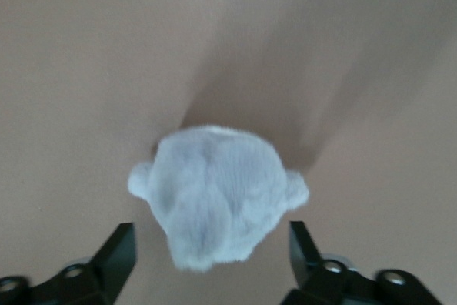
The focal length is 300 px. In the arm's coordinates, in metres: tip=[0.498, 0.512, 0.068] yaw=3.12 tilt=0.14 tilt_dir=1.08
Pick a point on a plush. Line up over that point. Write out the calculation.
Plush: at (217, 187)
Spot straight below the gripper: (212, 229)
Gap right in the picture ≈ 0.003 m
Gap up in the picture ≈ 0.025 m
Picture right, in the arm's axes = (cos(yaw), sin(yaw)) = (cos(3.12), sin(3.12)) = (-1.000, 0.022)
Picture up, in the arm's axes = (-sin(yaw), cos(yaw)) = (-0.022, -1.000)
Move = gap right * picture right + gap up * picture up = 0.003 * (-1.000, 0.022) + 0.025 * (-0.022, -1.000) = (-0.004, -0.025) m
Target = tip + move = (0.498, 0.512) + (-0.004, -0.025) = (0.494, 0.487) m
Distance to move = sqrt((-0.004)^2 + (-0.025)^2) = 0.025 m
Lined up before moving (within 0.02 m)? 0.025 >= 0.02, so no
